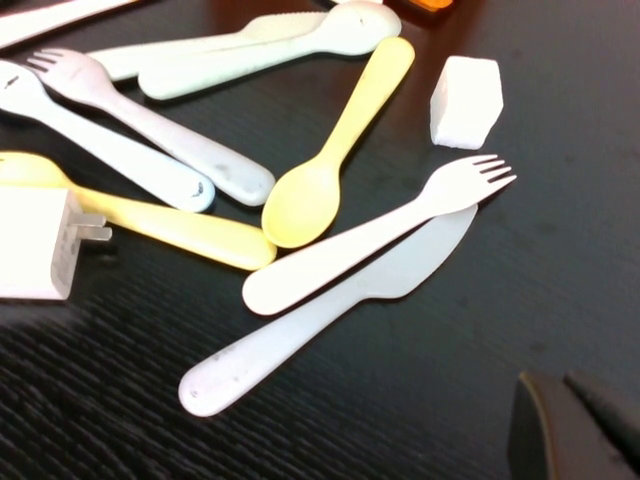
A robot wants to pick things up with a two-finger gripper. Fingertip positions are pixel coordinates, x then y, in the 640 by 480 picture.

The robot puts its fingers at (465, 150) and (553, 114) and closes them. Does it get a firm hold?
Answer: No

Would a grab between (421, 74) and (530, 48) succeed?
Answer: No

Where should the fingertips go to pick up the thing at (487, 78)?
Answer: [[412, 109], [504, 120]]

